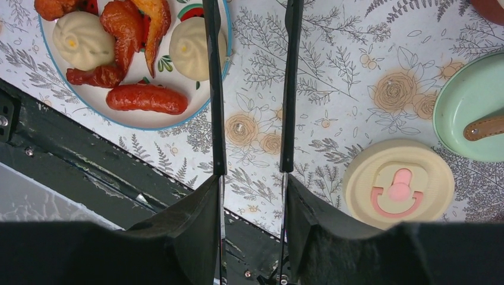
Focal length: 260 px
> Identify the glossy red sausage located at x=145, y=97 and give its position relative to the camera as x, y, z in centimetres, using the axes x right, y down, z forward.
(-11.3, -5.0, 26.8)
